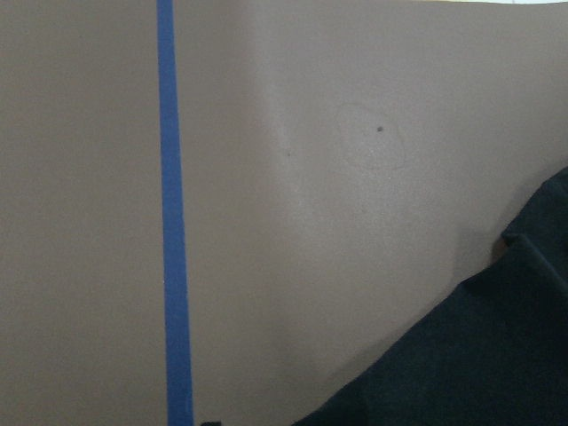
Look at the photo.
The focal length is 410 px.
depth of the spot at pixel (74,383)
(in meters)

0.16

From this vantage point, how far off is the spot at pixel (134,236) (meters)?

0.19

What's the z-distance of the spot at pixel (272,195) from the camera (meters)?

0.21

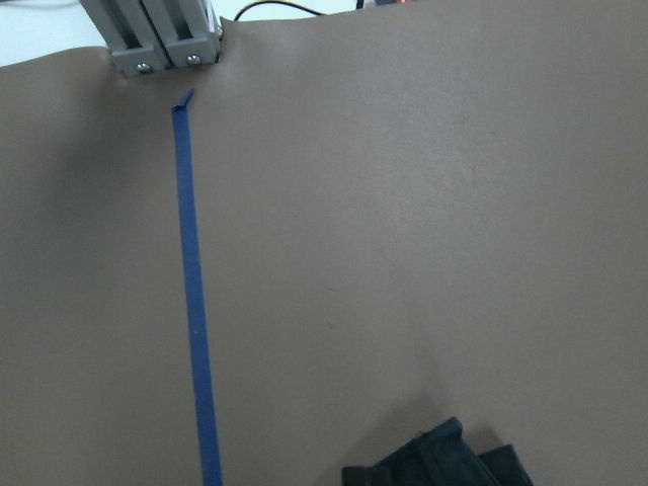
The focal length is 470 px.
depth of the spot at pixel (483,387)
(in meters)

0.25

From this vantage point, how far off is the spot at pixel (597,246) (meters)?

0.27

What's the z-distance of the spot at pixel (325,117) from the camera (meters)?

0.30

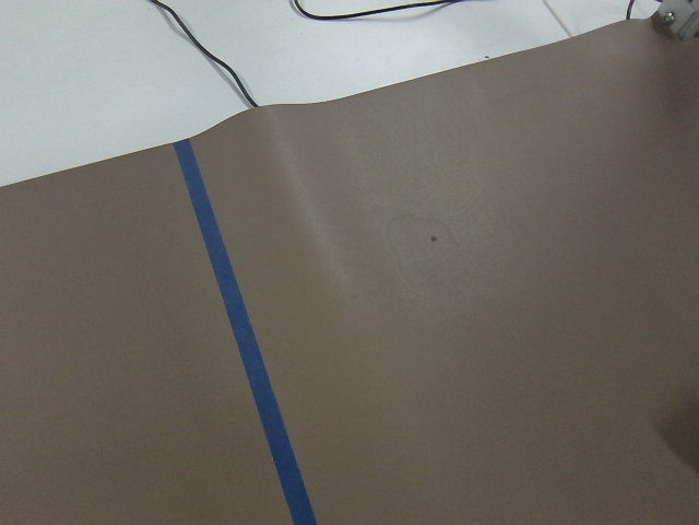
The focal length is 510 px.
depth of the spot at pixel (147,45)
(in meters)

0.49

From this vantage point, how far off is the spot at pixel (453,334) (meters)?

0.28

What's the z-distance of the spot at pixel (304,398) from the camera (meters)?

0.26

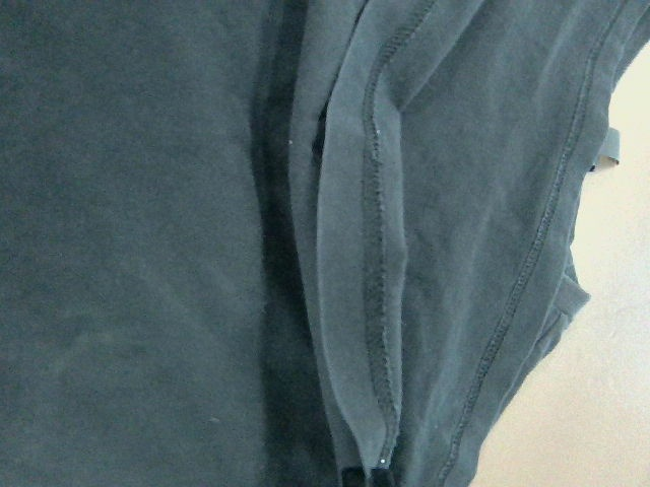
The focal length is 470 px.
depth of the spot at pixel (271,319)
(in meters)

0.17

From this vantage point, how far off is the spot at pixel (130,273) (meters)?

0.15

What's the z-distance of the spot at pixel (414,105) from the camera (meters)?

0.20

